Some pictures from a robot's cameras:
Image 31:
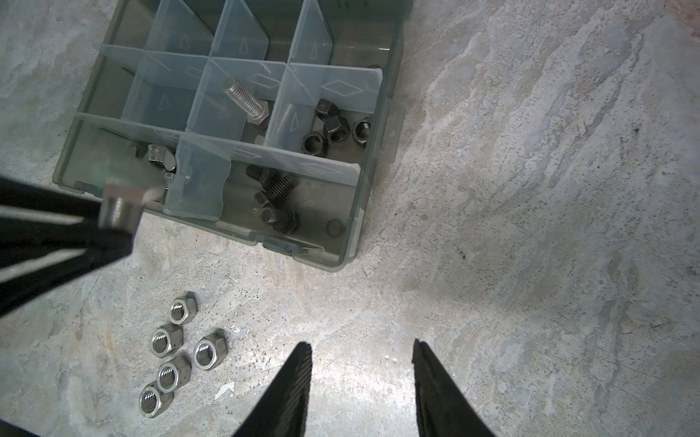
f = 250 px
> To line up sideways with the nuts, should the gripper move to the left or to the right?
left
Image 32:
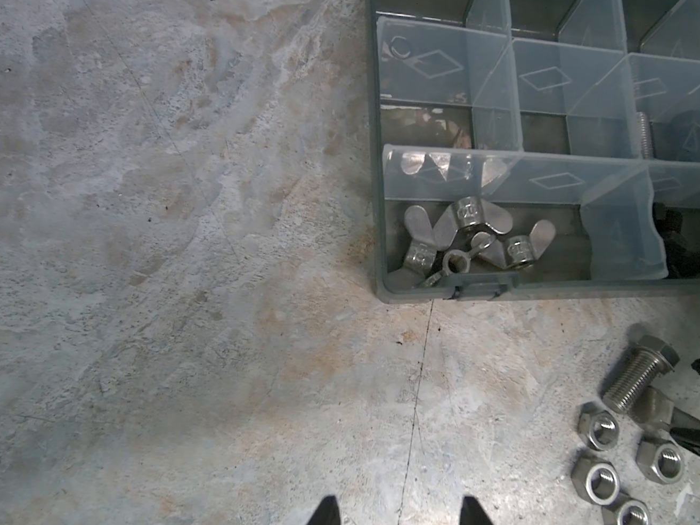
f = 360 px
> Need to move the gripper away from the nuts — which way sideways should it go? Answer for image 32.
left
